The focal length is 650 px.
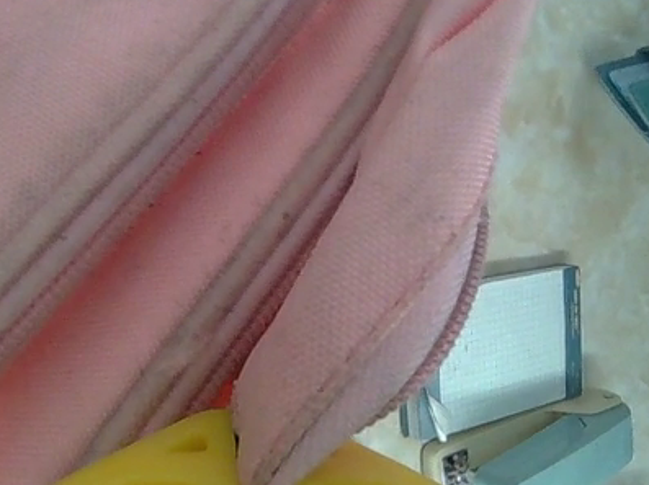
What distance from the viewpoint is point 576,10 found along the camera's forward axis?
0.474 metres

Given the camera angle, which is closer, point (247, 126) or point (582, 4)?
point (247, 126)

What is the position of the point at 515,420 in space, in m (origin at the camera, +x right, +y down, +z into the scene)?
(0.126, 0.118, 0.451)

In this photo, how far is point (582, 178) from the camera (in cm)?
48.7

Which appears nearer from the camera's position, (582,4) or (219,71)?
(219,71)

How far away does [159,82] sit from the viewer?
0.090 m

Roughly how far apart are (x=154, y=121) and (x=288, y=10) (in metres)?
0.026

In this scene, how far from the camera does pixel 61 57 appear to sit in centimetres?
9.3

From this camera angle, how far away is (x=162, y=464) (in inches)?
2.94

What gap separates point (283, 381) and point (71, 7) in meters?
0.068

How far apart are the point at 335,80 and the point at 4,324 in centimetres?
5.9

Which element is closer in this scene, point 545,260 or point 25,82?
point 25,82

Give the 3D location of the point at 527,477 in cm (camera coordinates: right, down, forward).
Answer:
(11.3, 13.2, 38.2)

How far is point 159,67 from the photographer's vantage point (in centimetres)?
9.0

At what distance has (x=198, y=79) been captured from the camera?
8.9 centimetres

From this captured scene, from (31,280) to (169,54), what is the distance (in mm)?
38

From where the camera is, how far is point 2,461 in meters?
0.088

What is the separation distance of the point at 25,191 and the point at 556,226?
0.439 m

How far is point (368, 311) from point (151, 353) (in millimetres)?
34

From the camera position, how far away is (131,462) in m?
0.075

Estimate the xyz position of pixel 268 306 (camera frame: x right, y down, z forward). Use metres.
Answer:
(-0.008, 0.009, 0.088)
